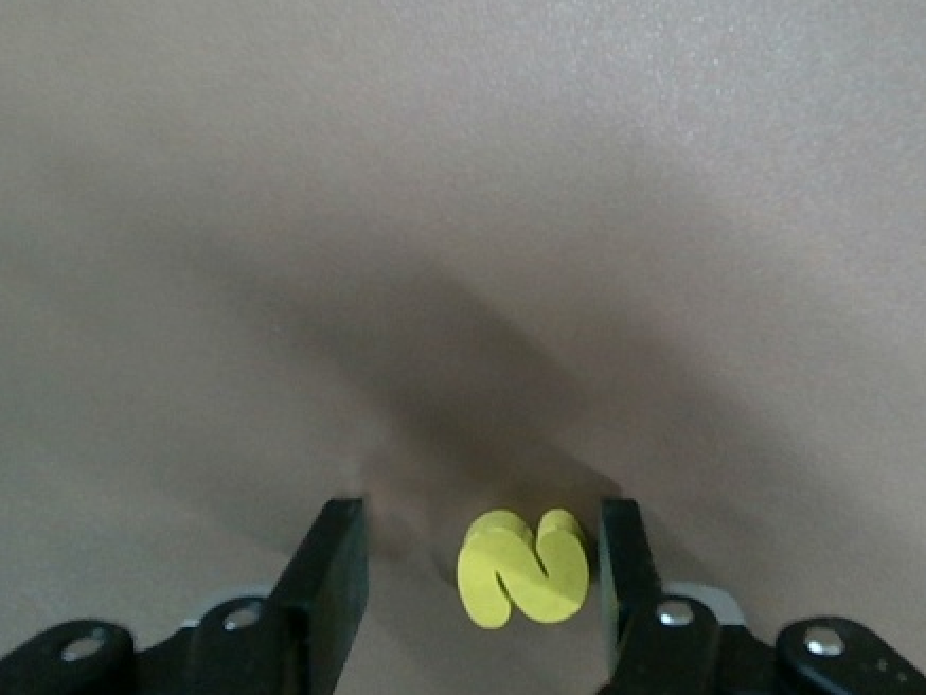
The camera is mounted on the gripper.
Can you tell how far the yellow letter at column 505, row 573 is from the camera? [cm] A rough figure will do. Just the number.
15
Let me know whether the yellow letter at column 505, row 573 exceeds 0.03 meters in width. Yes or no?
No
